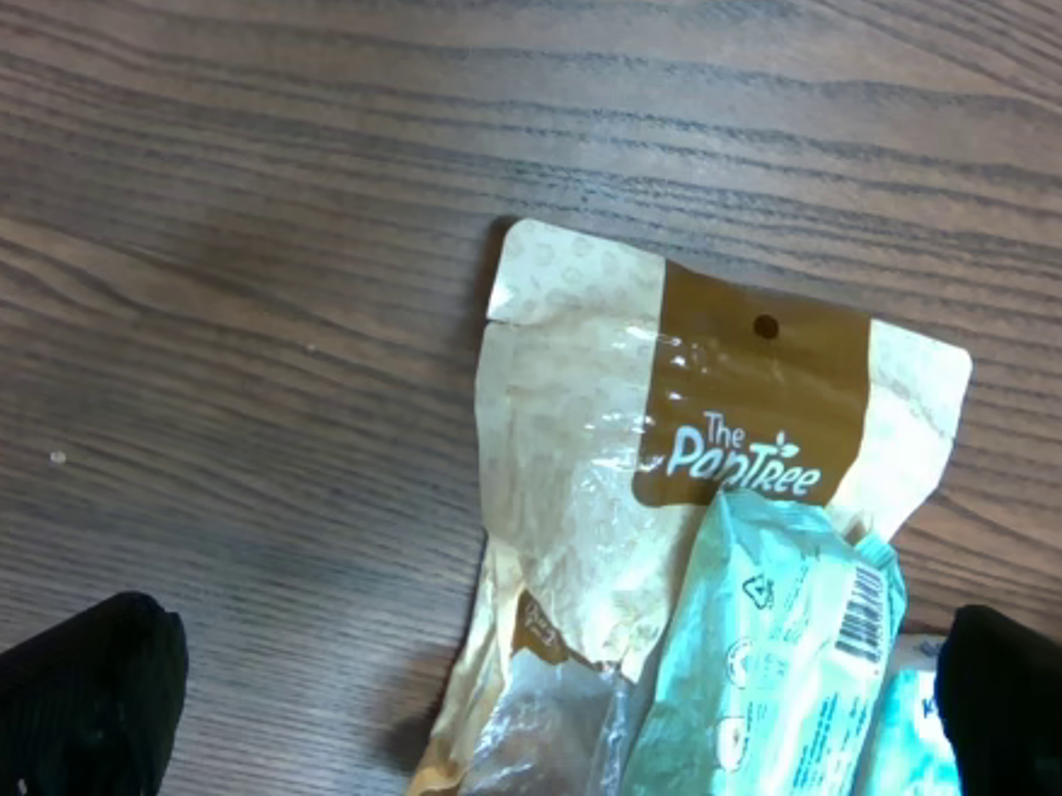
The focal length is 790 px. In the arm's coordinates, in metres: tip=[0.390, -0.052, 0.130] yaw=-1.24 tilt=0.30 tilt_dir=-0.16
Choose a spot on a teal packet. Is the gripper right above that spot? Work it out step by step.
Teal packet: at (789, 610)
Going straight down, the gripper lands at: (489, 416)
Error right in the image ≈ 0.075 m
Error up in the image ≈ -0.049 m
Image right, in the arm's axes = (cos(yaw), sin(yaw)) = (cos(-1.24), sin(-1.24)) = (0.325, -0.946)
Image up, in the arm's axes = (-sin(yaw), cos(yaw)) = (0.946, 0.325)
Move = error right * image right + error up * image up = 0.075 * (0.325, -0.946) + (-0.049) * (0.946, 0.325) = (-0.022, -0.087) m
New position = tip + move = (0.390, -0.052) + (-0.022, -0.087) = (0.368, -0.139) m
Length of the move = sqrt((-0.022)^2 + (-0.087)^2) = 0.090 m
Lined up (within 0.02 m)? 0.090 >= 0.02, so no
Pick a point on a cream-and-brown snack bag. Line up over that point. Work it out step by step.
Cream-and-brown snack bag: at (678, 385)
Going straight down, the gripper lands at: (489, 416)
Error right in the image ≈ 0.047 m
Error up in the image ≈ 0.008 m
Image right, in the arm's axes = (cos(yaw), sin(yaw)) = (cos(-1.24), sin(-1.24)) = (0.325, -0.946)
Image up, in the arm's axes = (-sin(yaw), cos(yaw)) = (0.946, 0.325)
Move = error right * image right + error up * image up = 0.047 * (0.325, -0.946) + 0.008 * (0.946, 0.325) = (0.023, -0.042) m
New position = tip + move = (0.390, -0.052) + (0.023, -0.042) = (0.413, -0.094) m
Length of the move = sqrt(0.023^2 + (-0.042)^2) = 0.048 m
Lined up before moving (within 0.02 m)? 0.048 >= 0.02, so no
